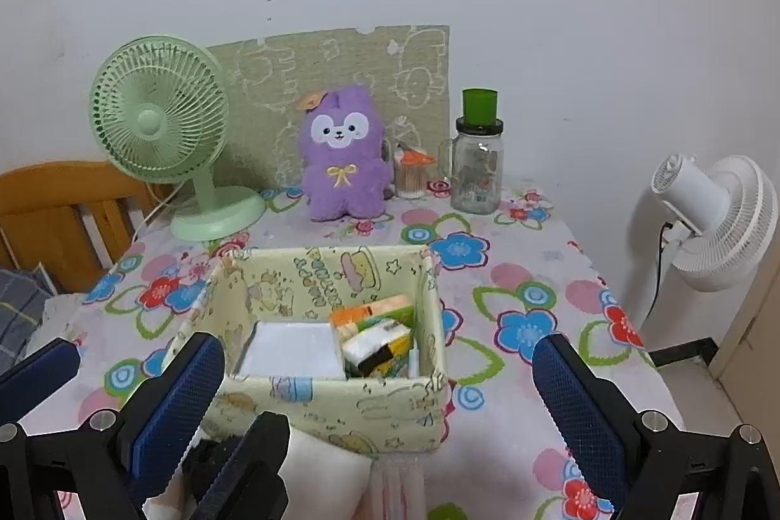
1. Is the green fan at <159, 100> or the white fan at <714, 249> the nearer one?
green fan
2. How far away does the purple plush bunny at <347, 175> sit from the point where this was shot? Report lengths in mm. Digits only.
580
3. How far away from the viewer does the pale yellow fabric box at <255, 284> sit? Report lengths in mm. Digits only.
370
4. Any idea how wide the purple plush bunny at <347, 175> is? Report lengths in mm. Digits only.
121
